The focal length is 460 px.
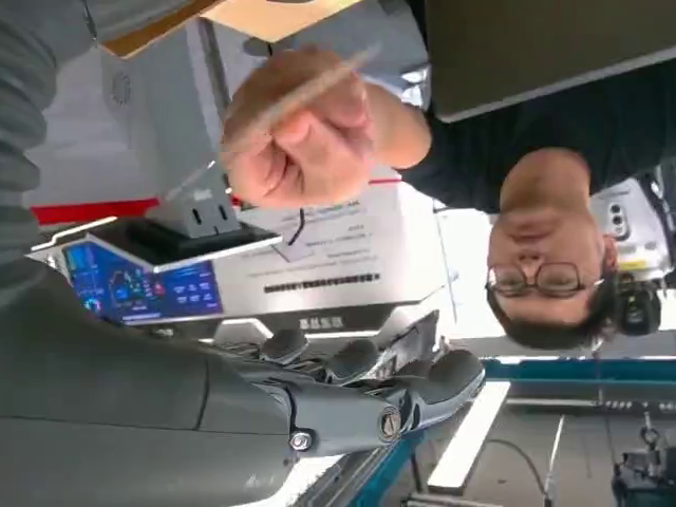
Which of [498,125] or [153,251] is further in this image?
[153,251]

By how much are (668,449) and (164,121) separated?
2198 mm

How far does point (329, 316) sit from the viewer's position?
5.363m

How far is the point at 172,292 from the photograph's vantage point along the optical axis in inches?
234.31

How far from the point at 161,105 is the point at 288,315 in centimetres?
436.8

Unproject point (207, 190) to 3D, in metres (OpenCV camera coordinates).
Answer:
(-0.392, -0.190, 1.383)

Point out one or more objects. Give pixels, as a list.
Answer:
- card [301, 94]

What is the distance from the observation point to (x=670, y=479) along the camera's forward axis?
1712 millimetres

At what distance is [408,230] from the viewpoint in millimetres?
4981

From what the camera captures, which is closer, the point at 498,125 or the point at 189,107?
the point at 498,125

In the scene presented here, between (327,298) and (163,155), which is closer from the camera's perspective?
(163,155)

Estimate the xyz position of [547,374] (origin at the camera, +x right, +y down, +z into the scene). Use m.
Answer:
(1.812, 1.045, 3.899)

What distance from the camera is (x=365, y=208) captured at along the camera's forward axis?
5067mm

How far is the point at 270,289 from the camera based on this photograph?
5520 mm

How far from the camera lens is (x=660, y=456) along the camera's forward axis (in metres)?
1.780

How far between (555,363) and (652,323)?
2274 mm

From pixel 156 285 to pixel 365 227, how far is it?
2.907 m

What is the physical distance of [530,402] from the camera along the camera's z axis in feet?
13.162
